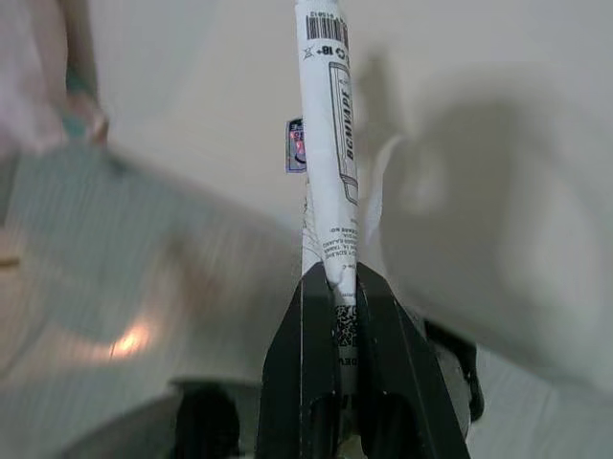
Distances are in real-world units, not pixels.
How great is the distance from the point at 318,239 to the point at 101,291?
1.073 meters

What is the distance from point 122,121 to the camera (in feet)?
1.049

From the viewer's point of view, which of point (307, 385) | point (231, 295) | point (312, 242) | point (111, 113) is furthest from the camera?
point (231, 295)

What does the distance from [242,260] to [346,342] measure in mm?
803

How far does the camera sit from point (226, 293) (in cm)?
88.8

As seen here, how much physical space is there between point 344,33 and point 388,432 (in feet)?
0.339

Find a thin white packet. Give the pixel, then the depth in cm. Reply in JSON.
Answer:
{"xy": [326, 115], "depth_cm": 10.6}

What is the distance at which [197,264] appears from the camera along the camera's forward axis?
3.001 ft

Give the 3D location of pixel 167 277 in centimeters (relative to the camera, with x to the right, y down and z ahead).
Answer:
(-33.8, 13.0, 94.0)

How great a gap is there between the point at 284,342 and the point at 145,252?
974 millimetres

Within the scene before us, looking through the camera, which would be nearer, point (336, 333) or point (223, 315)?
point (336, 333)

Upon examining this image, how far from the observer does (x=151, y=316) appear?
3.116 feet

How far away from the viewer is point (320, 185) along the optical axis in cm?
9.9

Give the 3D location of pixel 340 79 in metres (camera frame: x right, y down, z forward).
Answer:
(0.010, -0.041, 0.110)

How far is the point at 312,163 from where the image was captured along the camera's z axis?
4.01 inches

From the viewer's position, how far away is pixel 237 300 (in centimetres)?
87.7

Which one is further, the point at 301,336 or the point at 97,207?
the point at 97,207

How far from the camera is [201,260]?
908 mm
